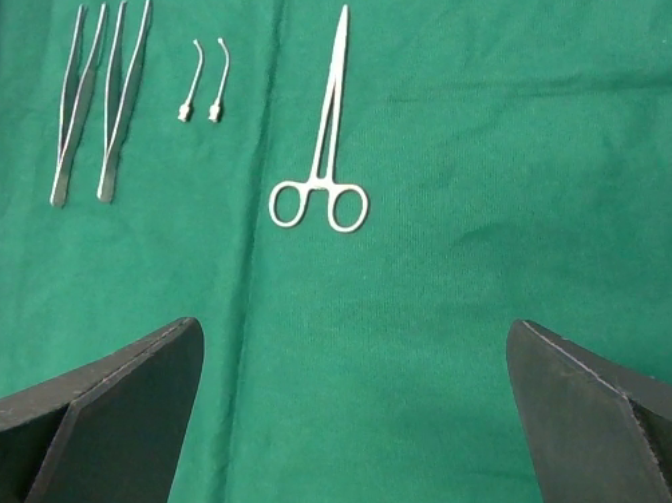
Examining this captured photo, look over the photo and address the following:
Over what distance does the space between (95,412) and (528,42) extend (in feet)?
0.822

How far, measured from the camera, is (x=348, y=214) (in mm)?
281

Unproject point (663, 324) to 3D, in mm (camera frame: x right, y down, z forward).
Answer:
(143, 32, 223)

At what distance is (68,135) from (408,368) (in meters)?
0.269

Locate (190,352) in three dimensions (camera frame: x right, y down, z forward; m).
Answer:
(-0.038, 0.027, 0.141)

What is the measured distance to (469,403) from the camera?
0.250m

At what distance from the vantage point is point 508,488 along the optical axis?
9.42 inches

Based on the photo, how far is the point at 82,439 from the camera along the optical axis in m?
0.088

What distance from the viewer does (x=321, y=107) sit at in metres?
0.294

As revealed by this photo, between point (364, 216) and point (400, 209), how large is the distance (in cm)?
1.9

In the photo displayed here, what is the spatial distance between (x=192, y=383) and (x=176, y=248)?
18.9 centimetres

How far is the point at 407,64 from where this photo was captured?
27.8cm

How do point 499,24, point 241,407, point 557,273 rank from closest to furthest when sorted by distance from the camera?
point 557,273 < point 499,24 < point 241,407

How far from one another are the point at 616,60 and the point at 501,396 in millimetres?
166

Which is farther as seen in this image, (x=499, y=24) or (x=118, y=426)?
(x=499, y=24)

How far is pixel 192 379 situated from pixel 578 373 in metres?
0.096

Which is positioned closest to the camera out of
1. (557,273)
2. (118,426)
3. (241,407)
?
(118,426)

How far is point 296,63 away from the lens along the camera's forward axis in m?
0.302

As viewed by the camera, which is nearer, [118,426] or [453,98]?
[118,426]

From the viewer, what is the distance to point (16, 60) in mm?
385

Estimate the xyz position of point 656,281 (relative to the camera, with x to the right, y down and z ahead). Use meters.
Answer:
(0.141, 0.013, 0.225)

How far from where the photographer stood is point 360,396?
26.9cm

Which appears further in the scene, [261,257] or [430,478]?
[261,257]
